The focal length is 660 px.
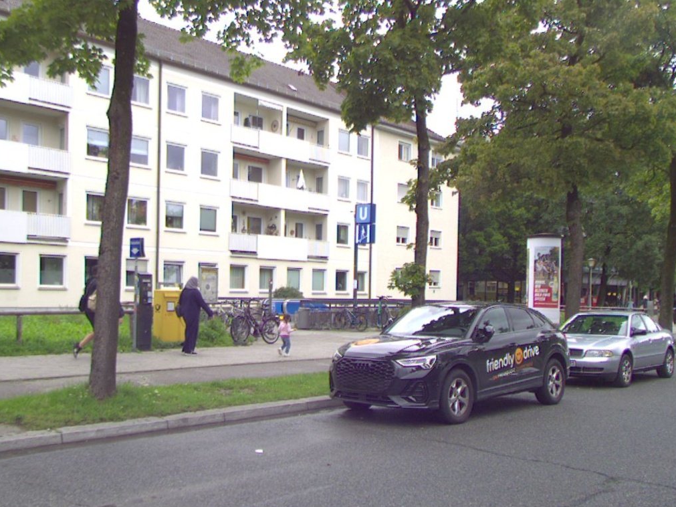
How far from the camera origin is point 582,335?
13473 mm

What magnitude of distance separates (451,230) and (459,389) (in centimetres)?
4501

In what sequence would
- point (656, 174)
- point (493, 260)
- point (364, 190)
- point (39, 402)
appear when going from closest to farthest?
point (39, 402), point (656, 174), point (364, 190), point (493, 260)

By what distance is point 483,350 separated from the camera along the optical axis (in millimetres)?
9045

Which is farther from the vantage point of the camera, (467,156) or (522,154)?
(467,156)

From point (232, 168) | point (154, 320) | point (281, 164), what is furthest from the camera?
point (232, 168)

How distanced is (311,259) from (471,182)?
22963 millimetres

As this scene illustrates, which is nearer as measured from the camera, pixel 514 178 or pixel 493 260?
pixel 514 178

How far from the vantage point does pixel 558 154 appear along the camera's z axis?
723 inches

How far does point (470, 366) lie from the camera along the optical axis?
9.00 m

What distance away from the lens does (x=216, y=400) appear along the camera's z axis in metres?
8.83

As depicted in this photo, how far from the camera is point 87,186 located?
29.8m

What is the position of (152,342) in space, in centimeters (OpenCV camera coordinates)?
(-420, 194, 1454)

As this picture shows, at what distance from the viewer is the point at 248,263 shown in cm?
3725

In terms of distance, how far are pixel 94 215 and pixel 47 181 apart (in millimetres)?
2533

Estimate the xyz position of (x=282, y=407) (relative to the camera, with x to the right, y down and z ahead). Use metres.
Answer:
(-0.77, 2.04, 9.08)

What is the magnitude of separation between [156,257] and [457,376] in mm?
26266

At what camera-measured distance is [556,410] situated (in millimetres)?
9749

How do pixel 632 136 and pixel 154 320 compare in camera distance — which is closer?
pixel 154 320

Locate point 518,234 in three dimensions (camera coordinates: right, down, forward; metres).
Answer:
(14.71, -1.45, 57.29)

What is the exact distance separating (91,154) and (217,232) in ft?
26.5

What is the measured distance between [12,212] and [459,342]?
2403 centimetres

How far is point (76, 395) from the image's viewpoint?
26.0ft
